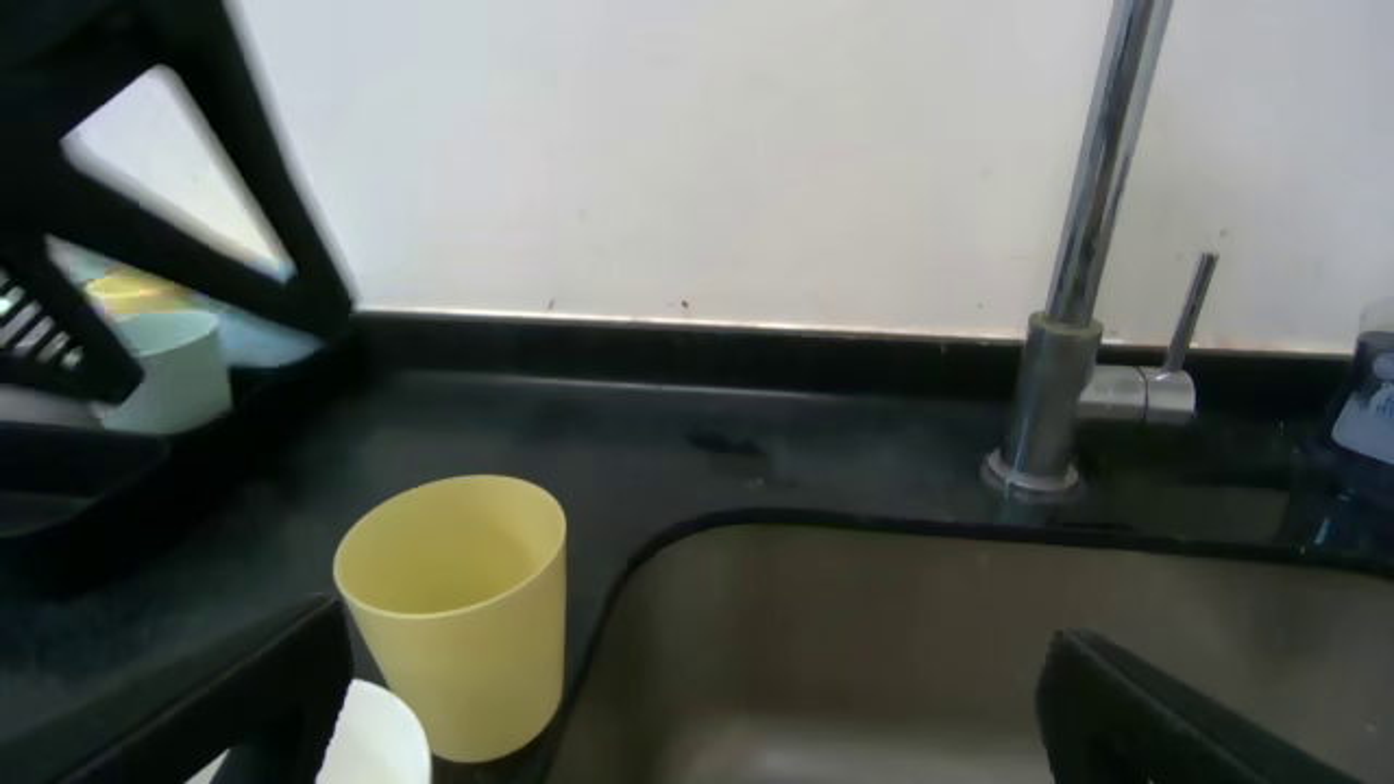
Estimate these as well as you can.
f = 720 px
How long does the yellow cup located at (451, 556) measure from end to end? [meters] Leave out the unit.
0.100
